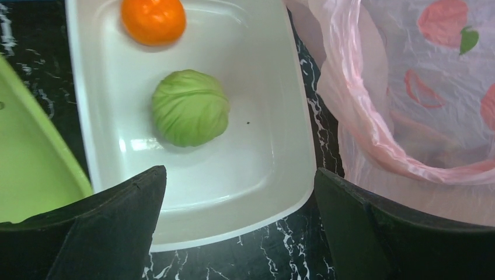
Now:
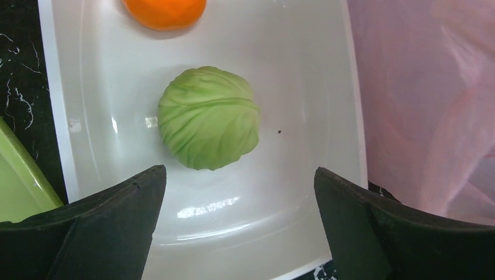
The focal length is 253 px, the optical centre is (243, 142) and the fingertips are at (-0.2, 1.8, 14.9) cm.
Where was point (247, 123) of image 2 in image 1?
[218, 108]
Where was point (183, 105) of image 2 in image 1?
[170, 95]
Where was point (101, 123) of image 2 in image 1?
[107, 116]
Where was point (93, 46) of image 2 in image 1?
[100, 57]
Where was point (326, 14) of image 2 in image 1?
[277, 34]
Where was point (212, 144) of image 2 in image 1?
[192, 122]
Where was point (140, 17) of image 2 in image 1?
[136, 35]
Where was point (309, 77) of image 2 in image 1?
[269, 80]
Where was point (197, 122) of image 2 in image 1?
[181, 107]
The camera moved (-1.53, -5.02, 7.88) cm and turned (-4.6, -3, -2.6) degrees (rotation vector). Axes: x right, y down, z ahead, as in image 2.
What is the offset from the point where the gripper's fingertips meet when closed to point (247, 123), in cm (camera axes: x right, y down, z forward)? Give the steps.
Match in image 1: (218, 108)
Lens distortion: small
Without the rotation = (218, 108) rotated by (4.6, 3, 2.6) degrees = (233, 86)
Disparity in y = 86 − 123 = -37 px
Pixels from centre = 86 − 142 = -56 px
Depth = (focal length × move down − pixels from centre × move ahead) ÷ disparity = (253 × (-5.02) − (-56) × 7.88) ÷ (-37) = (-1270.06 − (-441.28)) ÷ (-37) = -828.78 ÷ (-37) = 22.4 cm
Right of the camera = (x − centre x) × depth ÷ focal length = (247 − 243) × 22.4 ÷ 253 = 0.4 cm
Down from the camera = (y − centre y) × depth ÷ focal length = (123 − 142) × 22.4 ÷ 253 = -1.7 cm
Offset = (right, down, depth) − fingertips = (0.4, -1.7, 22.4) − (-0.2, 1.8, 14.9) = (0.6, -3.5, 7.5) cm
Would closing now pinch that exact spot? no
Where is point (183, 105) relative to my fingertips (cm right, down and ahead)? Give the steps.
Match in image 1: (170, 95)
Lens distortion: small
Without the rotation = (170, 95) rotated by (4.6, 3, 2.6) degrees = (186, 71)
Disparity in y = 71 − 105 = -34 px
Pixels from centre = 71 − 142 = -71 px
Depth = (focal length × move down − pixels from centre × move ahead) ÷ disparity = (253 × (-5.02) − (-71) × 7.88) ÷ (-34) = (-1270.06 − (-559.48)) ÷ (-34) = -710.58 ÷ (-34) = 20.9 cm
Right of the camera = (x − centre x) × depth ÷ focal length = (183 − 243) × 20.9 ÷ 253 = -5.0 cm
Down from the camera = (y − centre y) × depth ÷ focal length = (105 − 142) × 20.9 ÷ 253 = -3.1 cm
Offset = (right, down, depth) − fingertips = (-5.0, -3.1, 20.9) − (-0.2, 1.8, 14.9) = (-4.8, -4.9, 6.0) cm
Would closing now pinch that exact spot? no
